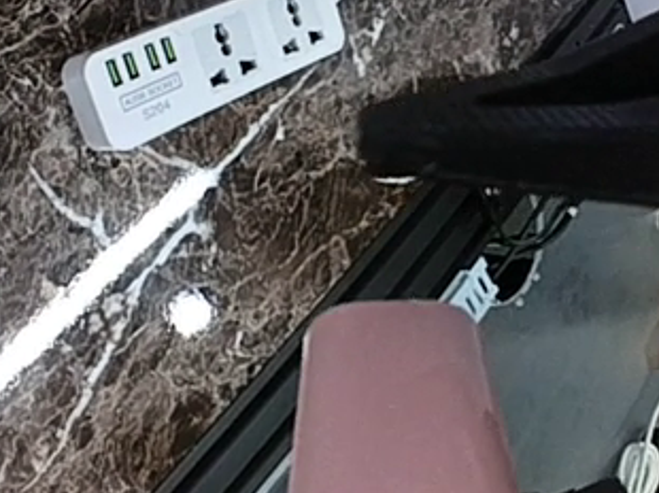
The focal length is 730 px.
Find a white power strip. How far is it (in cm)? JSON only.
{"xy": [132, 90], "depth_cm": 32.7}
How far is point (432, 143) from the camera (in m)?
0.09
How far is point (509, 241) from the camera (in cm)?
58.1
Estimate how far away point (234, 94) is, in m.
0.37
